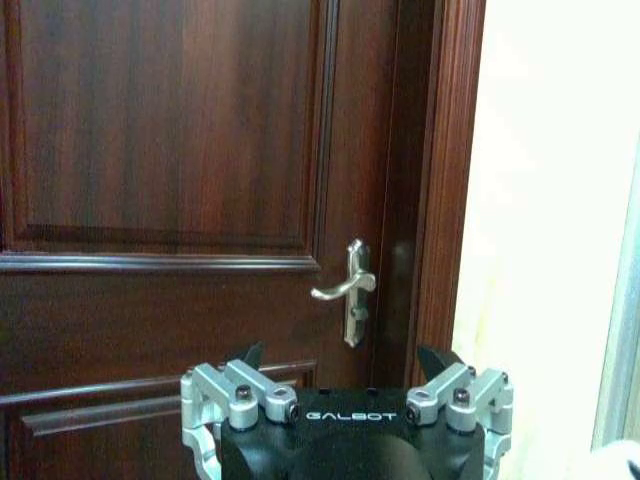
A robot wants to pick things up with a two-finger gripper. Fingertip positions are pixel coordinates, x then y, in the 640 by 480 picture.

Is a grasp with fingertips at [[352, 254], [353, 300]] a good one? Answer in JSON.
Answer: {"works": true}

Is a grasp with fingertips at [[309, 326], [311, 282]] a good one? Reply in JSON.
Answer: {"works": false, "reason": "off_balance"}

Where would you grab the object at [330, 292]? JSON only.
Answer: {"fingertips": [[344, 296], [345, 260]]}

